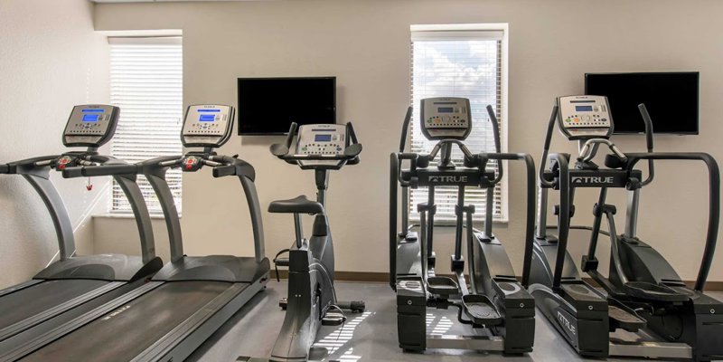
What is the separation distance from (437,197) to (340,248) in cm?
120

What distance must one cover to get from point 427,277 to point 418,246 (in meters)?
0.25

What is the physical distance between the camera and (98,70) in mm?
3859

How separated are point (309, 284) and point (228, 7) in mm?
3176

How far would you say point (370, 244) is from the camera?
358 cm

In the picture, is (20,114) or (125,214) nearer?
(20,114)

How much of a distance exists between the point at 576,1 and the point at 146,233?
4734 millimetres

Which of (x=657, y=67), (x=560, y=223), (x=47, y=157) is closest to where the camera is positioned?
(x=560, y=223)

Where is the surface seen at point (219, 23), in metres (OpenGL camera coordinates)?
(-1.54, 1.70, -3.68)

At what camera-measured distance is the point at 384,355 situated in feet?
7.17

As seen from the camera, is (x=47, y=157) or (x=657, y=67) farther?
(x=657, y=67)

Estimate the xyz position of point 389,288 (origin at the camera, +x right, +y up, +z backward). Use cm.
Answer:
(28, -107, -342)

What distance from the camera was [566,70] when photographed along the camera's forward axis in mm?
3418

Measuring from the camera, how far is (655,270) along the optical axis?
95.5 inches

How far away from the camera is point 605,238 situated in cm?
345

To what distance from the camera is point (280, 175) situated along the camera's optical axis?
3652mm

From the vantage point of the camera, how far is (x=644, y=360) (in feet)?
6.97

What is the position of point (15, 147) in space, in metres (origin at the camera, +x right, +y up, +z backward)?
(-3.04, 0.29, -3.00)

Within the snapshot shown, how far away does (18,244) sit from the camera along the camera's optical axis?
303 centimetres

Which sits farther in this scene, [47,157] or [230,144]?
[230,144]

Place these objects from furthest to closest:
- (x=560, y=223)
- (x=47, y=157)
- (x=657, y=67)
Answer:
(x=657, y=67)
(x=47, y=157)
(x=560, y=223)

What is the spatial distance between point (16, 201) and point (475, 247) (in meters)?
3.99

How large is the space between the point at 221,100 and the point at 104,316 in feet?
7.43
